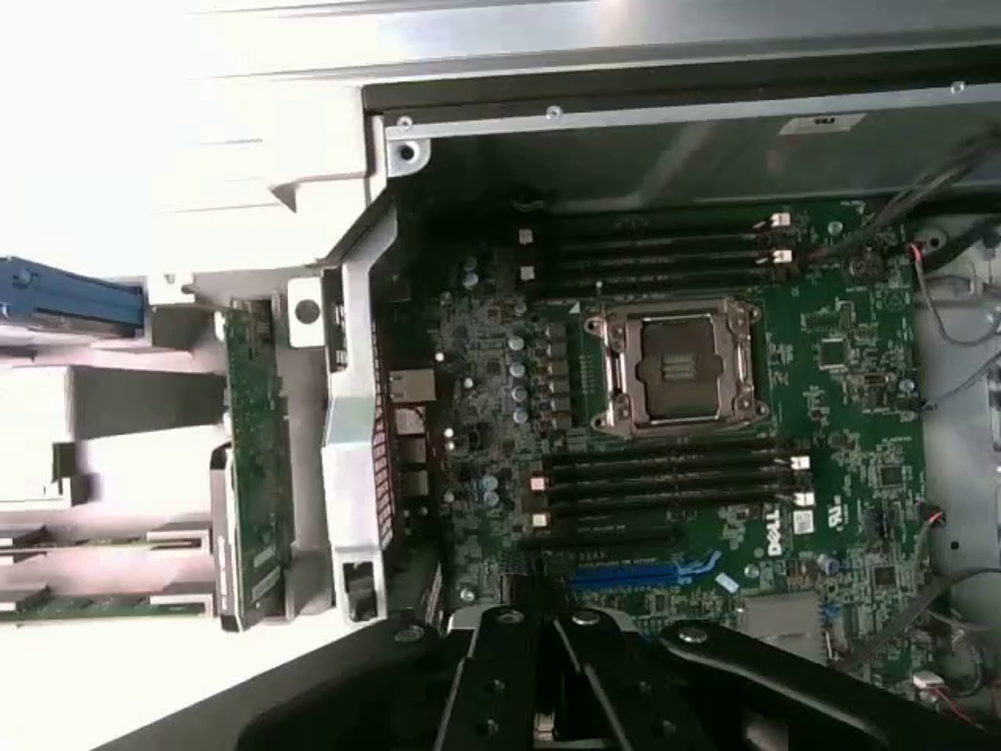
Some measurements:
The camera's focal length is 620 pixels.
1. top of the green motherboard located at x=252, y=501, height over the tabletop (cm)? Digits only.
7.5
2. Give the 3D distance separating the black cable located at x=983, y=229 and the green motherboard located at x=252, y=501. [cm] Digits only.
44.8
